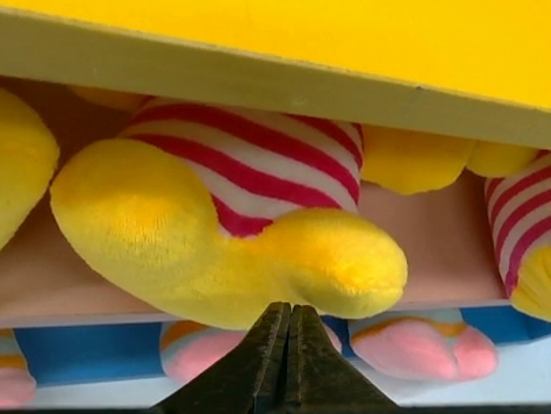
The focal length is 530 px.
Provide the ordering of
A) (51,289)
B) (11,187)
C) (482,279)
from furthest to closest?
(482,279), (51,289), (11,187)

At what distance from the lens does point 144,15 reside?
0.245 ft

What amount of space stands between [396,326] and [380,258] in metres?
0.173

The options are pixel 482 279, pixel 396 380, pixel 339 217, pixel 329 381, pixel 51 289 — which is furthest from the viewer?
pixel 396 380

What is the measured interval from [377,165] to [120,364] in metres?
0.199

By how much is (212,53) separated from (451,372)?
0.259 metres

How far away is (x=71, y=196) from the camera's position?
126 mm

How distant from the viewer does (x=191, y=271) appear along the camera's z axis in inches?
5.53

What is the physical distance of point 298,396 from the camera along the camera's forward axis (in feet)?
0.262

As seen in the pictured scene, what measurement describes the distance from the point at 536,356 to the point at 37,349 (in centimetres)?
38.2

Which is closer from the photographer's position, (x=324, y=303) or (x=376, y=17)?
(x=376, y=17)

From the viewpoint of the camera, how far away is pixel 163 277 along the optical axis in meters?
0.136

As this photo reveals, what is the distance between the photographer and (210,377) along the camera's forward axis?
91 millimetres

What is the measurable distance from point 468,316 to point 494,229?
18.6cm

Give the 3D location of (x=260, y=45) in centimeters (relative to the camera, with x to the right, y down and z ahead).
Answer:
(-0.2, -2.3, 8.0)

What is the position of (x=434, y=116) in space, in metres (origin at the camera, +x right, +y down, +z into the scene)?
(0.030, -0.017, 0.099)

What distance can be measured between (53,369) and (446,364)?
0.706 feet

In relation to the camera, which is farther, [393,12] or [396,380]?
[396,380]

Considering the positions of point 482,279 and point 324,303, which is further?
point 482,279

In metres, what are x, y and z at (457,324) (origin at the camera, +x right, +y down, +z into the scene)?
(0.118, 0.076, 0.331)

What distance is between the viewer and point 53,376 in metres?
0.286

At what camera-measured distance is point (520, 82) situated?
10.1 cm

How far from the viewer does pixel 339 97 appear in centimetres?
9.1
